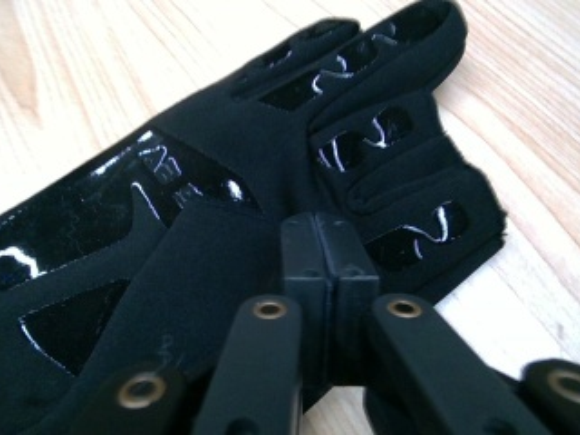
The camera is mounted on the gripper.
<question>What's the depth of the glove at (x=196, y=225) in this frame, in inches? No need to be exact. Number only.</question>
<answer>4</answer>
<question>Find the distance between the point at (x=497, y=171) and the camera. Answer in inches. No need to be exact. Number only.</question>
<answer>5</answer>
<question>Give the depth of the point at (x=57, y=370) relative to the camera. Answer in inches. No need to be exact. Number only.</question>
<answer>3</answer>
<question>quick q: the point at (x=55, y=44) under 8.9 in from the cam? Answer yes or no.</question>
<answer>yes</answer>
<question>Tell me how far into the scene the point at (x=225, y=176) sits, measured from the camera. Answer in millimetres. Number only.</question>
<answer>97</answer>
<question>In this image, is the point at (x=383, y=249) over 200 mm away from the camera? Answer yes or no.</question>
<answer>no</answer>
